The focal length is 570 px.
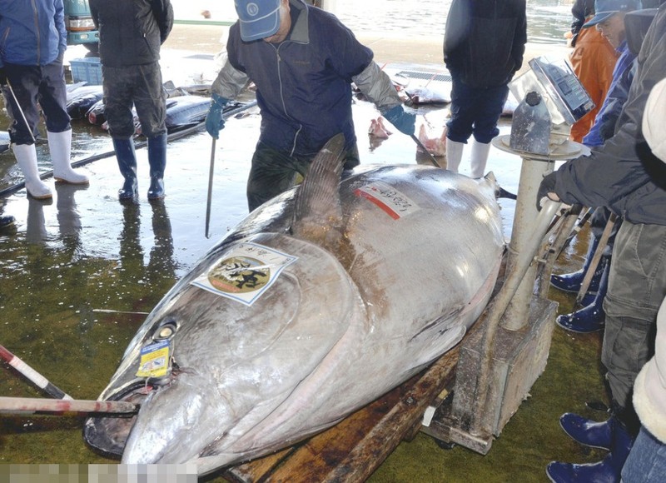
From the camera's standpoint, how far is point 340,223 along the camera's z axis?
7.27 feet

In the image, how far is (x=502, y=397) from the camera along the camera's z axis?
226 centimetres

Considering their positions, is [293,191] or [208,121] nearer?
[293,191]

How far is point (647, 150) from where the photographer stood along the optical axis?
190 centimetres

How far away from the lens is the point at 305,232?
2125mm

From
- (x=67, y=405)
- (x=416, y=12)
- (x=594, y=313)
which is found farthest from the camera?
(x=416, y=12)

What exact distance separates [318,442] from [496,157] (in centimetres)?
510

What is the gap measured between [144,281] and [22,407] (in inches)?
107

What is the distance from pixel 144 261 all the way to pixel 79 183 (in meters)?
1.96

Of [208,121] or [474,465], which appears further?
[208,121]

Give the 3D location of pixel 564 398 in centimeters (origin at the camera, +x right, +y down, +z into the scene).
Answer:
(119, 80, 292)

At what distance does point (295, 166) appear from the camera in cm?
370

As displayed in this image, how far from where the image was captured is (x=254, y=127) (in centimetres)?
762

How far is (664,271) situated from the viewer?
210cm

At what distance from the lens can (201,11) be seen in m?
22.3

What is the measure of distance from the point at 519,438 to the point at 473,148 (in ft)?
11.6

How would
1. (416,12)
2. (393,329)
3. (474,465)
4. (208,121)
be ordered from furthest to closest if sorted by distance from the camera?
(416,12) > (208,121) > (474,465) > (393,329)

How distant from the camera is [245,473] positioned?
6.57ft

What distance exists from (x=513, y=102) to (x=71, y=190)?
589 centimetres

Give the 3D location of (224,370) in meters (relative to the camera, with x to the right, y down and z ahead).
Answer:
(-0.31, 0.37, 1.63)

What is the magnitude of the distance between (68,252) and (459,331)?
3.22m

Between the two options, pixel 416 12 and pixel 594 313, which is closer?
pixel 594 313

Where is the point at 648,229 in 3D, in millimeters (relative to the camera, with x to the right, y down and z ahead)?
(1160, -44, 2100)
